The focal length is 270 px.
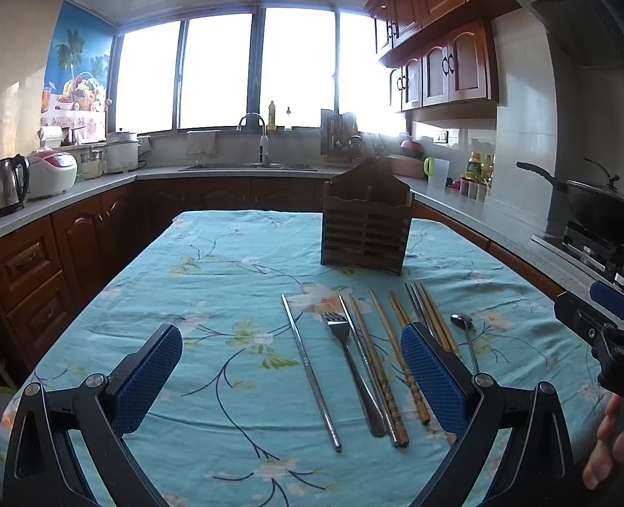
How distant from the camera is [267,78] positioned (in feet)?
5.785

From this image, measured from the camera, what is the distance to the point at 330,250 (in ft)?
1.468

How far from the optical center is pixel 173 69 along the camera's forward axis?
159.6cm

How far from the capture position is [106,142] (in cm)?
131.6

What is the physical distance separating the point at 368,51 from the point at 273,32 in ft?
2.628

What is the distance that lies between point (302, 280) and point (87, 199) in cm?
111.0

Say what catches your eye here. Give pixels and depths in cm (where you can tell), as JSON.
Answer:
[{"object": "teal floral cloth", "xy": [216, 293], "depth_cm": 34.1}, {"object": "brown wooden utensil holder", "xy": [366, 227], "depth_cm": 41.9}, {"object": "spoon", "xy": [468, 334], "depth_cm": 28.5}, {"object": "fork", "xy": [351, 362], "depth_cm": 24.6}, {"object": "black wok", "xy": [603, 211]}, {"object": "metal chopstick", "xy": [310, 370], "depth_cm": 23.3}]

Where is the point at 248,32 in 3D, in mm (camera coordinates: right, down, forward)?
(-479, -1831, 1580)

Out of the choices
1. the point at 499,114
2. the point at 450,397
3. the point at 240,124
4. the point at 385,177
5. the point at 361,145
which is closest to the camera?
the point at 450,397

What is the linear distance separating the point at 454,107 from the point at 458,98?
6.34 inches

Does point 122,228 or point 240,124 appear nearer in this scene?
point 122,228

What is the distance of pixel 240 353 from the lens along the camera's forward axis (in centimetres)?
24.4

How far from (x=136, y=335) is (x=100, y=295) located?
11.9 centimetres

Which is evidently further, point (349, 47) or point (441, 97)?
point (349, 47)

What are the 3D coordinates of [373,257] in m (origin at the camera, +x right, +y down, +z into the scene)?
(0.103, 0.007, 0.436)

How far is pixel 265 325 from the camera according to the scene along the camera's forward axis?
0.954 ft

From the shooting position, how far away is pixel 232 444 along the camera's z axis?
0.495 feet

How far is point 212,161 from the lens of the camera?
1.777 metres
